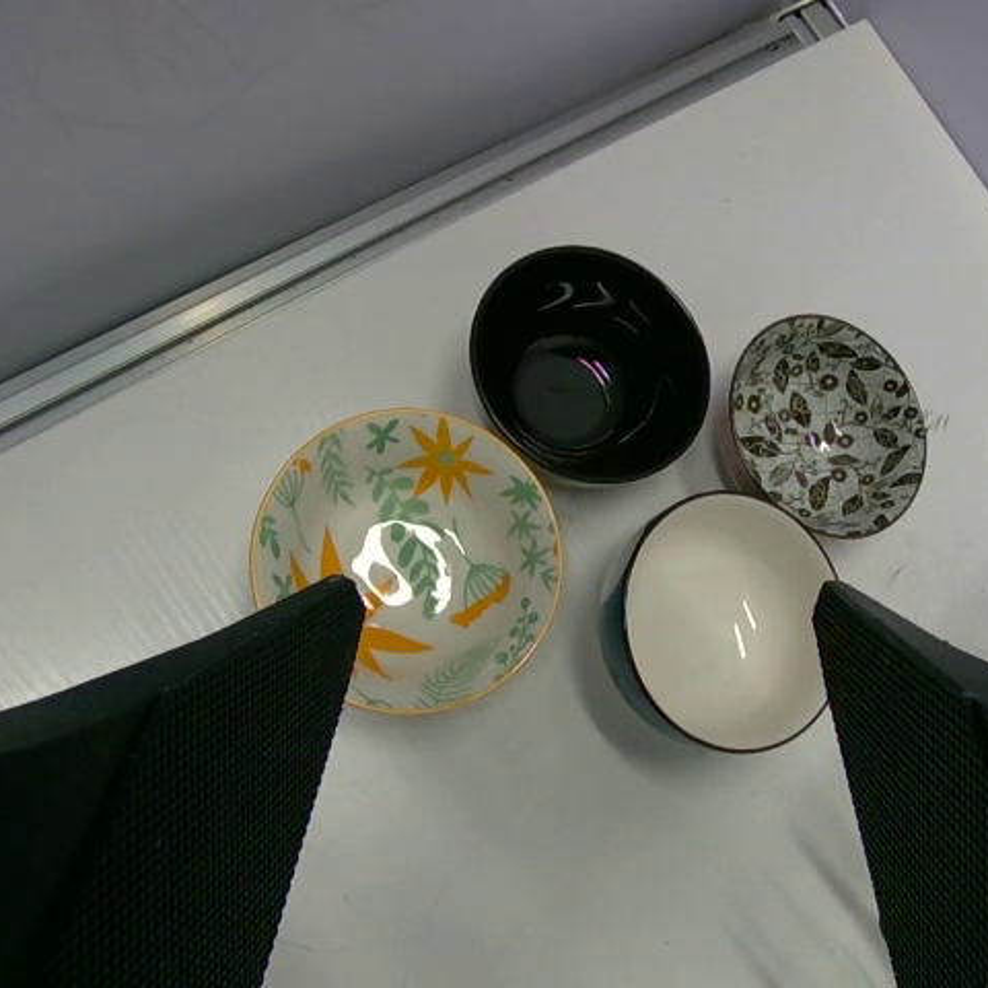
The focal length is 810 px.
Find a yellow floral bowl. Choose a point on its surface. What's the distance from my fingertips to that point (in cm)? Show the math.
Where the fingertips would meet: pixel (585, 595), depth ≈ 14.9 cm
Yellow floral bowl: pixel (406, 552), depth ≈ 35.9 cm
Ahead = object depth - fingertip depth = 35.9 - 14.9 = 21.0 cm
Right of the fingertips ≈ -8.8 cm
Down from the fingertips ≈ 0.6 cm
Total distance = √(ahead² + right² + down²) = √(21.0² + (-8.8)² + 0.6²) = 22.8 cm
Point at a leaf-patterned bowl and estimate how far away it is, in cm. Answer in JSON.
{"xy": [828, 422], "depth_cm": 45.4}
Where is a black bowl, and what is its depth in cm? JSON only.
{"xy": [589, 367], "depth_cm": 40.4}
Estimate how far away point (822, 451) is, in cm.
45.3
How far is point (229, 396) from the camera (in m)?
0.359
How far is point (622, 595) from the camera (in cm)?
33.2
